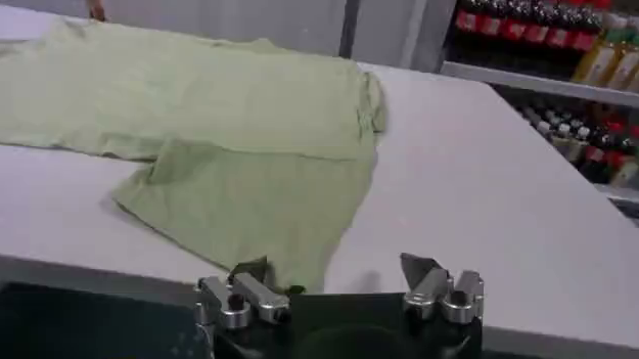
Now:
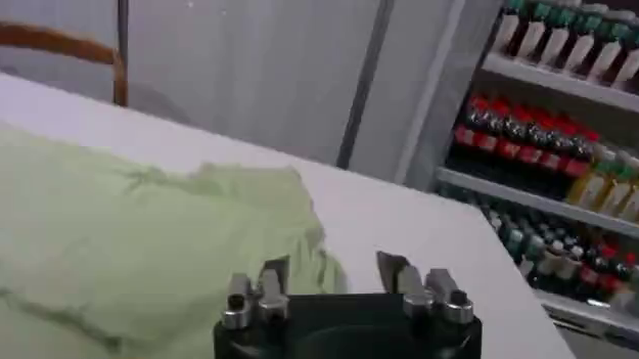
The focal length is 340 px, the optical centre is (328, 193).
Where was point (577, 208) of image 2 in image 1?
[585, 86]
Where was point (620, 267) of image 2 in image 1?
[626, 142]
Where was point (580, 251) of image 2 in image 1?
[586, 131]
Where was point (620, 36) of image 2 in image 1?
out of view
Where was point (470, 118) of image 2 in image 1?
[471, 1]
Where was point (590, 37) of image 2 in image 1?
out of view
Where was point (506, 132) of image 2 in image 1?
[510, 11]
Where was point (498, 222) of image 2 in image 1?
hidden
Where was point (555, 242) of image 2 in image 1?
[561, 126]
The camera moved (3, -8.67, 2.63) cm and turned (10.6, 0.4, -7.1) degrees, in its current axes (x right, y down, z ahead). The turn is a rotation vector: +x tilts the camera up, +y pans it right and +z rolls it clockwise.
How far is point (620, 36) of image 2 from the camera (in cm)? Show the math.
Match in image 1: out of view, so can't triangulate
Depth by eye ≈ 94.4 cm
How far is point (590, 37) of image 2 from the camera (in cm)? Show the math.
Match in image 1: out of view, so can't triangulate
Depth by eye ≈ 94.1 cm
